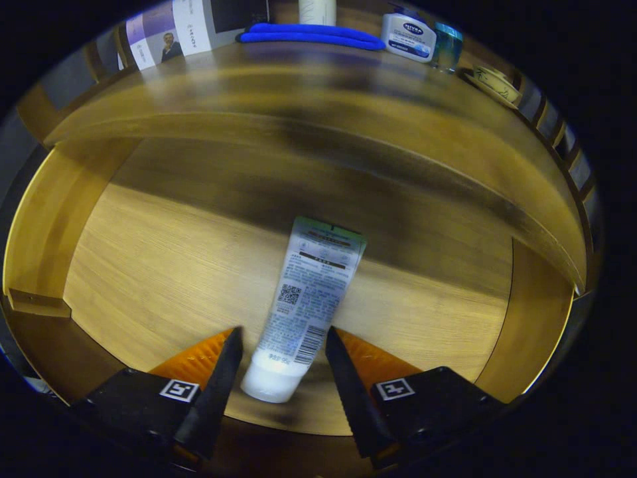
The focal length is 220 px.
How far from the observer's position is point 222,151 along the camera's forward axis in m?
0.180

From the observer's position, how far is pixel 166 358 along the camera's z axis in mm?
119

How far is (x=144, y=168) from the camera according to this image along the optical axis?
17.2cm

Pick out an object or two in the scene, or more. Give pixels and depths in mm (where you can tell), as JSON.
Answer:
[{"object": "white tube", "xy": [307, 299], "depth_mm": 137}, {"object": "countertop", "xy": [269, 87]}, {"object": "drawer", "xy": [122, 265], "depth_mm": 138}]

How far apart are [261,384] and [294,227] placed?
0.129 m

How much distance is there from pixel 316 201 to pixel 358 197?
3.5cm

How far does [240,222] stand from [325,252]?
71 millimetres

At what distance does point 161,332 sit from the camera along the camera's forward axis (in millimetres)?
125

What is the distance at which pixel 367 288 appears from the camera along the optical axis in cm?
15.5

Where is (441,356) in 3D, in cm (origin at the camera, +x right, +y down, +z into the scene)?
(11.3, 11.3, 13.9)

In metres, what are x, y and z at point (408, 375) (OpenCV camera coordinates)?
(0.043, 0.068, 0.072)

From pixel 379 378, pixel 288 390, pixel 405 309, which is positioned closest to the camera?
pixel 379 378

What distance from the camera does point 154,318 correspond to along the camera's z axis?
0.128m

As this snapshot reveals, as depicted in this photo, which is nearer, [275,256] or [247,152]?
[275,256]

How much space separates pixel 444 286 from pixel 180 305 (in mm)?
215

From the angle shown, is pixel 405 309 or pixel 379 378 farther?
pixel 405 309

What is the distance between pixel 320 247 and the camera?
14.8 cm

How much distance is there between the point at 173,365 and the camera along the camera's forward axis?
0.229 feet
